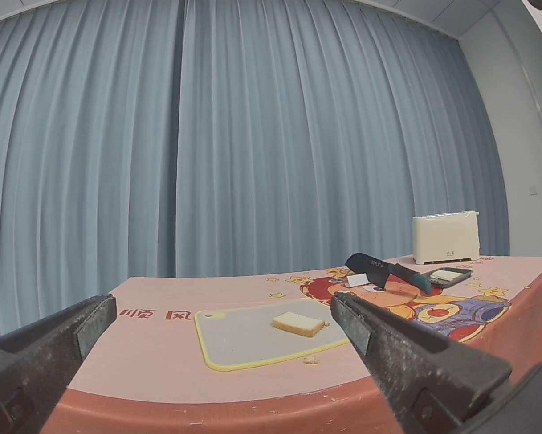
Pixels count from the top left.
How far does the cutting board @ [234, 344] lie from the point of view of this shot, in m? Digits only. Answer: 0.317
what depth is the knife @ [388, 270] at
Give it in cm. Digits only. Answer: 55.2
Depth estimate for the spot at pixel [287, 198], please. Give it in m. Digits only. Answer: 1.340
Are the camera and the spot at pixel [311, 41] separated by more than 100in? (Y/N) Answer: N
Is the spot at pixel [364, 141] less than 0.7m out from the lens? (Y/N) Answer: N
